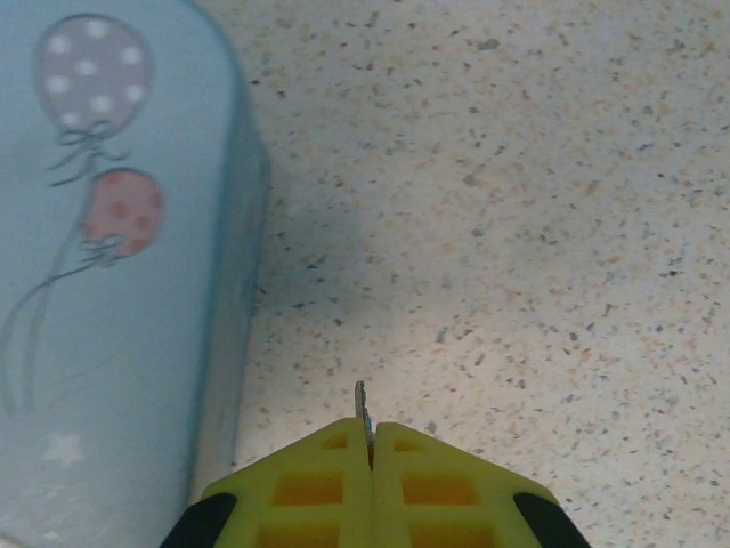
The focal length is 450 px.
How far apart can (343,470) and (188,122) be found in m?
0.058

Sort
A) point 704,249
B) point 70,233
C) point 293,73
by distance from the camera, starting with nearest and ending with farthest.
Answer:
point 70,233
point 293,73
point 704,249

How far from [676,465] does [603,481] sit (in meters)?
0.030

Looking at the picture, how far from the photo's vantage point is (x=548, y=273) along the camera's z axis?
15.3cm

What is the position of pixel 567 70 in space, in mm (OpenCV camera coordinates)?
(68, -70, 149)

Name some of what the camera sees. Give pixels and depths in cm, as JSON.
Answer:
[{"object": "key", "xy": [362, 409], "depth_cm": 14.7}]

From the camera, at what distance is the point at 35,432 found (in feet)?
0.216

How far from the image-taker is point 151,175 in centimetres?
6.5

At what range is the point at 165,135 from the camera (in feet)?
0.210

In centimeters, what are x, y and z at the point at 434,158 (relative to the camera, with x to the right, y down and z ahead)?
(2.2, -3.9, 14.6)

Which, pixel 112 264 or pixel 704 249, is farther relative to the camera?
pixel 704 249

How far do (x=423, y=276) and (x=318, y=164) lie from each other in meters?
0.050

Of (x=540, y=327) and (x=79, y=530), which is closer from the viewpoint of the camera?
(x=79, y=530)

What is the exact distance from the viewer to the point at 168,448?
2.69 inches

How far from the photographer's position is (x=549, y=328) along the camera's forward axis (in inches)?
6.10

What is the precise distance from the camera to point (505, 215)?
15.0 centimetres

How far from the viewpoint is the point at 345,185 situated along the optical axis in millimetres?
143

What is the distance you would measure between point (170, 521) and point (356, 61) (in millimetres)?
131
